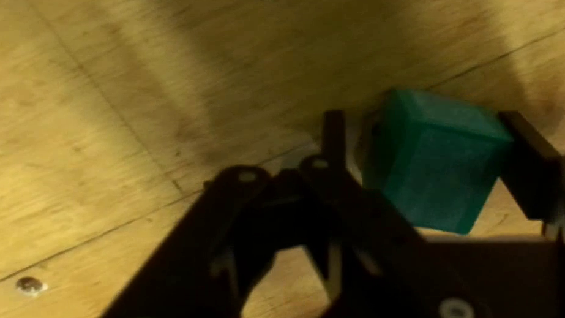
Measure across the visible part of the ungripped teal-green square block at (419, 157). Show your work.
Actual size ~ 4.6 cm
Opposite edges: (365, 142), (496, 180)
Size in pixels = sqrt((496 - 365)**2 + (180 - 142)**2) = 136 px
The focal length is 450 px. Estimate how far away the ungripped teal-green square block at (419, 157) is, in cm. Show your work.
Depth = focal length * actual size / size in pixels = 450 * 4.6 / 136 = 15.2 cm
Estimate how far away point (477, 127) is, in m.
0.141
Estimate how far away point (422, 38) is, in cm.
14.8
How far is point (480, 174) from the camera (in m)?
0.144
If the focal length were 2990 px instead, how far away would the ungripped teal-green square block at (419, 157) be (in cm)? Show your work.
Depth = focal length * actual size / size in pixels = 2990 * 4.6 / 136 = 101.1 cm
